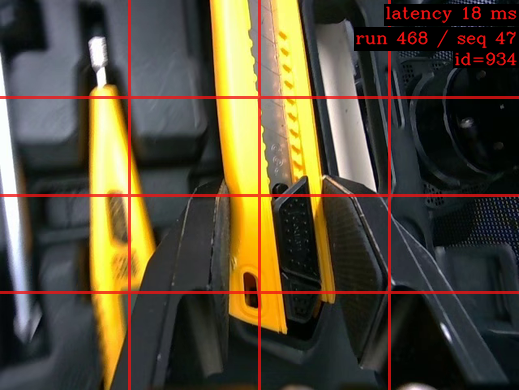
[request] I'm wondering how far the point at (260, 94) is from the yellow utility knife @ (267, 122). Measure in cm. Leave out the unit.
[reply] 0.9
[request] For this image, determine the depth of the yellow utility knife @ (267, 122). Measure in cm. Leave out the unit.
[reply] 9.9
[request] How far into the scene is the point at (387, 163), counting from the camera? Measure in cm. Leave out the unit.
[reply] 13.3
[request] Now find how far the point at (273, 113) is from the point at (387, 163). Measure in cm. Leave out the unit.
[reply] 6.0
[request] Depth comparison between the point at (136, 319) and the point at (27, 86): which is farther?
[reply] point at (27, 86)
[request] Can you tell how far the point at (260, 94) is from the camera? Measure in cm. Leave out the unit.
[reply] 9.9
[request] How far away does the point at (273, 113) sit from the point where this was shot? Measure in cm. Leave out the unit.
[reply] 10.1
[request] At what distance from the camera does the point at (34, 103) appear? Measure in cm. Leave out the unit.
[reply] 8.4
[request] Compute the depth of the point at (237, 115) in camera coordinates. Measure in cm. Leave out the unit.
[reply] 9.5
